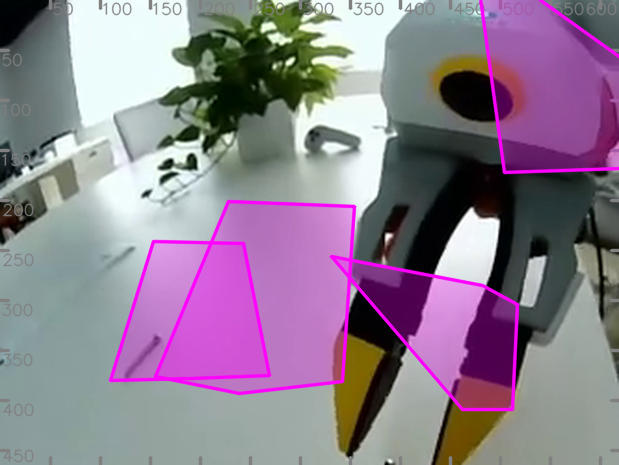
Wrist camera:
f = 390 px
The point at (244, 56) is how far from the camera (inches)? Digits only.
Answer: 29.4
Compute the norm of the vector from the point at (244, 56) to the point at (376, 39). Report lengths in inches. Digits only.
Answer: 69.7
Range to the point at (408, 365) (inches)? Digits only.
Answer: 9.9
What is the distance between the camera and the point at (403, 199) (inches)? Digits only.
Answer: 6.0
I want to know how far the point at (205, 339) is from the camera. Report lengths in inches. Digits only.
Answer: 12.4
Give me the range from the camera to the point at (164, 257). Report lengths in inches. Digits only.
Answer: 18.8
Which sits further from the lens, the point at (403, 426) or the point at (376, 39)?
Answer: point at (376, 39)
